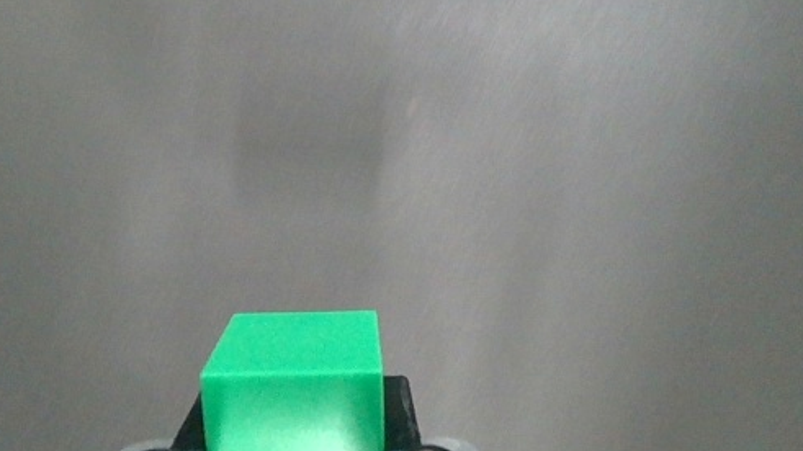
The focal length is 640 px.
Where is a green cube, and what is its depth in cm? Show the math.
Pixel: (295, 378)
Opposite edges: (204, 427), (382, 421)
Span in pixels = √((382 − 204)² + (427 − 421)²) = 178 px
Real span ≈ 3.5 cm
Distance from the camera = focal length × real span / span in pixels = 640 × 3.5 / 178 = 12.6 cm
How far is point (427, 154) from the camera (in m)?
0.223
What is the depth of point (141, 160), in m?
0.228
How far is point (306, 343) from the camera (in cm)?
13.9
